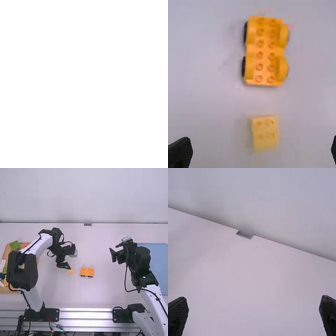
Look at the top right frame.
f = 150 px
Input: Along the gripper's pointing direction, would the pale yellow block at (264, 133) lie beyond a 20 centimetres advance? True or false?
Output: false
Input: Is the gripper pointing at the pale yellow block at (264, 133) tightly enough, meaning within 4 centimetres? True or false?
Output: false
